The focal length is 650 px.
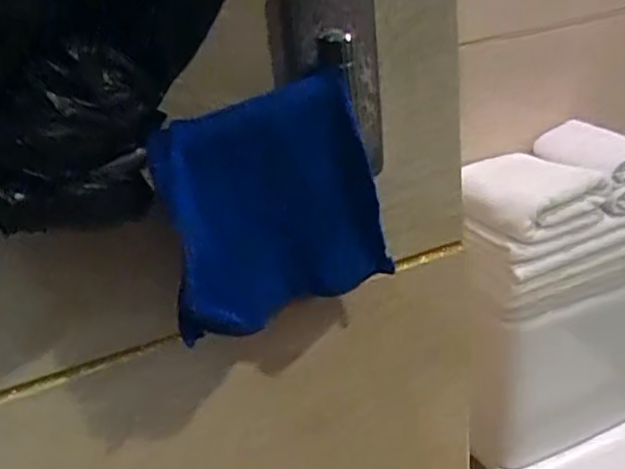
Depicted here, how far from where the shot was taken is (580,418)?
4.217 feet

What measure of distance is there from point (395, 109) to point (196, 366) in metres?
0.204

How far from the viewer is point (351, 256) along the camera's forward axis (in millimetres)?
377

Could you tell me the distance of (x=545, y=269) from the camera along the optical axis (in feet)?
3.448

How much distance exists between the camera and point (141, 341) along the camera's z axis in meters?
0.366

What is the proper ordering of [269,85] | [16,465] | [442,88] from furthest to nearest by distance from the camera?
1. [442,88]
2. [16,465]
3. [269,85]

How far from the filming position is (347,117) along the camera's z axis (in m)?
0.343

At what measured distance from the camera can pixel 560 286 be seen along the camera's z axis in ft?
3.547

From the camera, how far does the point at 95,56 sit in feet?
0.892

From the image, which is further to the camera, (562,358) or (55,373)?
(562,358)

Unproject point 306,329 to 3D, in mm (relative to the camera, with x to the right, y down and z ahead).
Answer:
(-4, 60, 414)

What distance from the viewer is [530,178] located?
1007 millimetres

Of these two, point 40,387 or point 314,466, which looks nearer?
point 40,387

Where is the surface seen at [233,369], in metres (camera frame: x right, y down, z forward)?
(-0.050, 0.085, 0.409)

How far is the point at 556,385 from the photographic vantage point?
1215 mm

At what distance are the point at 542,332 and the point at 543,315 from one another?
40 mm

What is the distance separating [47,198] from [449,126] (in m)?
0.261

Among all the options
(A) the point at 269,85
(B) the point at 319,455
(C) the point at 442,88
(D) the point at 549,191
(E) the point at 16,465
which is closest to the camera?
(A) the point at 269,85

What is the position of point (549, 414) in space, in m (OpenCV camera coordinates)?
(0.459, 0.350, 1.258)

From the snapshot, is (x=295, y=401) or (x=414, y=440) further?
(x=414, y=440)

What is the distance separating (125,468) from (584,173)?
0.881 metres

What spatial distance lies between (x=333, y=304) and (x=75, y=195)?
0.603 ft

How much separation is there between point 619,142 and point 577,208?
22.6 cm
